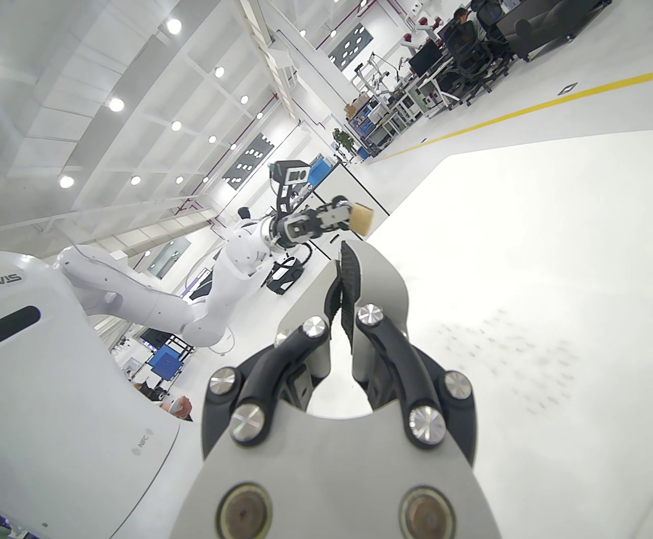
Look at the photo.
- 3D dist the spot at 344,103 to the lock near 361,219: 5.83 m
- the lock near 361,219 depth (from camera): 0.37 m
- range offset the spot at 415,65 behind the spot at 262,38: 0.76 m
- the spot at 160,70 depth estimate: 3.01 m
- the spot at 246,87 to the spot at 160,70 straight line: 2.50 m
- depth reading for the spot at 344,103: 5.17 m
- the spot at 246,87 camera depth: 5.14 m
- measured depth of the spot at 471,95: 3.89 m
